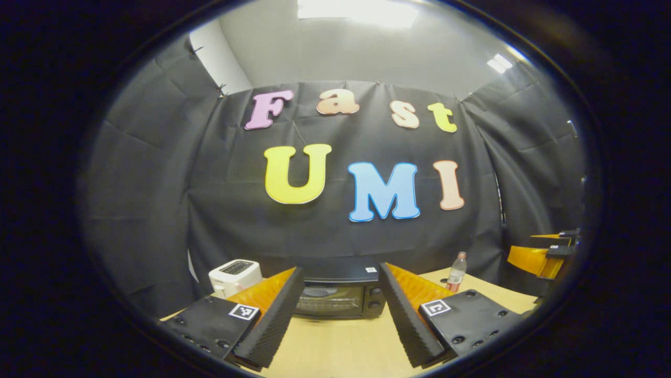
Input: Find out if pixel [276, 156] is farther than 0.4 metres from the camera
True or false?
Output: True
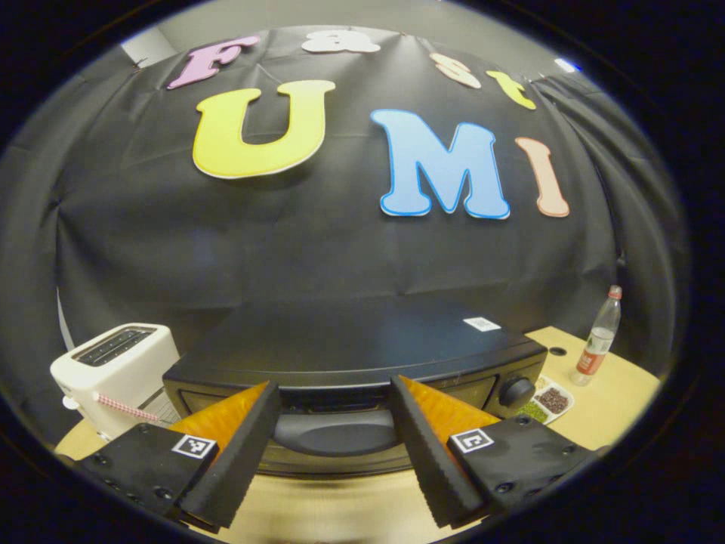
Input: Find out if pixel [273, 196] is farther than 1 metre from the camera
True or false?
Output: False
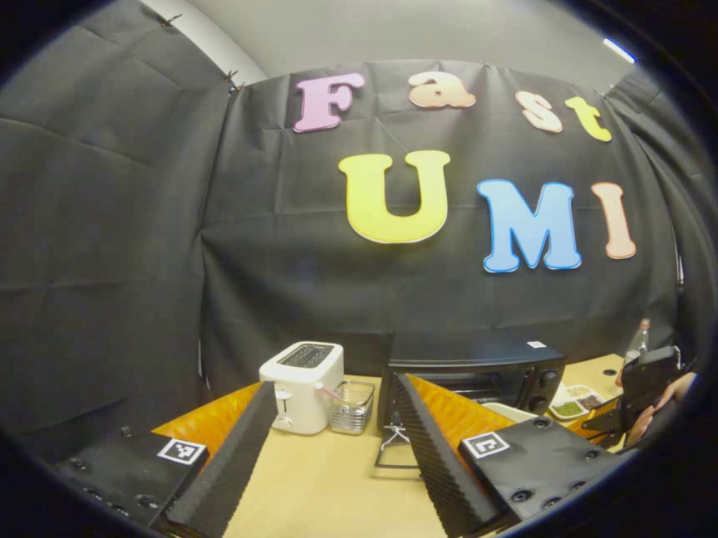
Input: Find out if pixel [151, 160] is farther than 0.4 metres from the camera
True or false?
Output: True
